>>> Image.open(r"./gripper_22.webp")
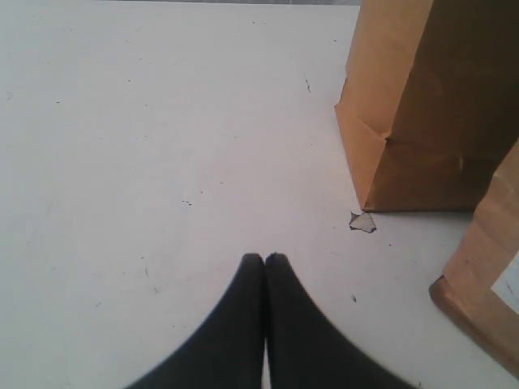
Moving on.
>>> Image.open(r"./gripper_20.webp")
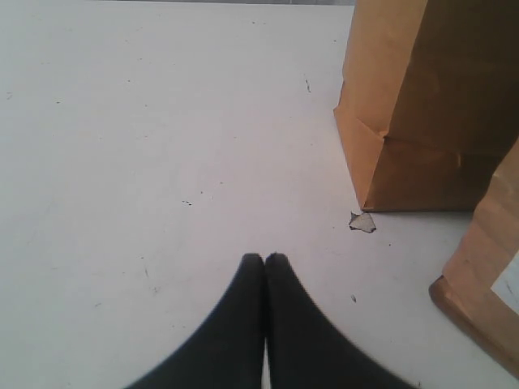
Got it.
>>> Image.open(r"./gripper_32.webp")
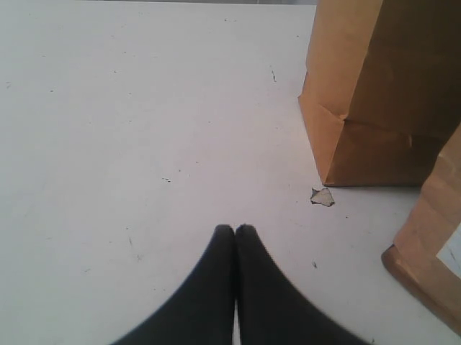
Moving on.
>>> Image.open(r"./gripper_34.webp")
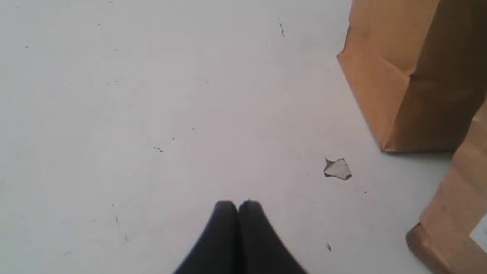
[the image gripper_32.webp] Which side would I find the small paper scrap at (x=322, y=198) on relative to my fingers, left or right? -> right
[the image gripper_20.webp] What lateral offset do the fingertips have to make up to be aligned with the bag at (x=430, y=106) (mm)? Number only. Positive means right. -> +107
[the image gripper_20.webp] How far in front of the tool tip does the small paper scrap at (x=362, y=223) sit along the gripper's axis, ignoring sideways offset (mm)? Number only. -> 179
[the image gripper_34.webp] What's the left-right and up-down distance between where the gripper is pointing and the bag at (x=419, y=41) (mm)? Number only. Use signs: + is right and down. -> (+112, -30)
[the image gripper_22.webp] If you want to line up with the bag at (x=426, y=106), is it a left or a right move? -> right
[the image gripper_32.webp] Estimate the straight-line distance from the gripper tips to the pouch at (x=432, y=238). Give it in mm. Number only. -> 157
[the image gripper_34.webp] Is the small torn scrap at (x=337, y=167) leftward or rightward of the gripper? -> right
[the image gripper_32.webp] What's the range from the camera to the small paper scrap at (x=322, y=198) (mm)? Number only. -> 313
